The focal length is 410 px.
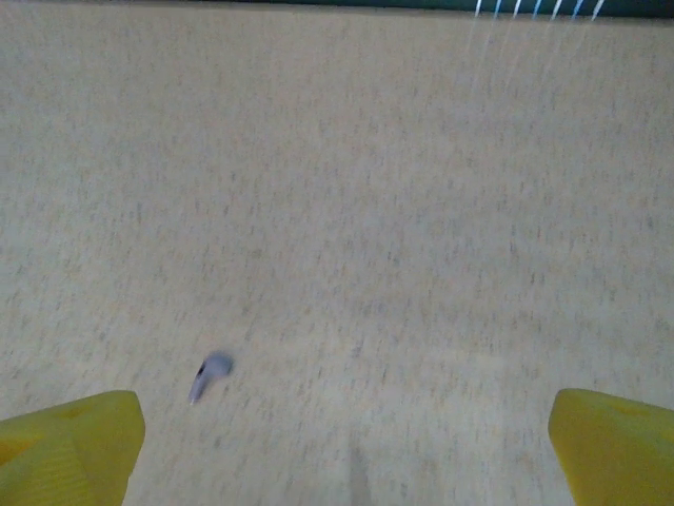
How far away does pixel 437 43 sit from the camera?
0.390m

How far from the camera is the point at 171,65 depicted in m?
0.397

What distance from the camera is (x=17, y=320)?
291 millimetres

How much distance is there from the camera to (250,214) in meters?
0.318

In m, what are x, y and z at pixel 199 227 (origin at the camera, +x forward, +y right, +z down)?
(0.316, -0.107, -0.023)

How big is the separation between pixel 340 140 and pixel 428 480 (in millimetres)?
255

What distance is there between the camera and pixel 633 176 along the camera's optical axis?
12.35 inches

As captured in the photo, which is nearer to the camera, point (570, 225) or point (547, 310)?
point (547, 310)

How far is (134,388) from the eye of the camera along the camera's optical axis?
0.265 m

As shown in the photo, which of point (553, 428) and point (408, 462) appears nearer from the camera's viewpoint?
point (553, 428)

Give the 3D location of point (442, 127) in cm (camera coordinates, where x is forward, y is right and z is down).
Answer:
(34.5, 8.7, -10.9)

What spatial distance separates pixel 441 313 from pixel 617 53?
0.305 m

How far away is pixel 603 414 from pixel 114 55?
1.607 feet

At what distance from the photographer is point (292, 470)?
24.0 cm

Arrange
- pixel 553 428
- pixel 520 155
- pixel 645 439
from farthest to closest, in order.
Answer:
pixel 520 155, pixel 553 428, pixel 645 439

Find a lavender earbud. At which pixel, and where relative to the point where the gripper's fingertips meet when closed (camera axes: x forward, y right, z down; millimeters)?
(211,375), offset (168, -82, 41)

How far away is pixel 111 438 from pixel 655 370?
29.8 cm

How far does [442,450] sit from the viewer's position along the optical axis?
0.240 meters
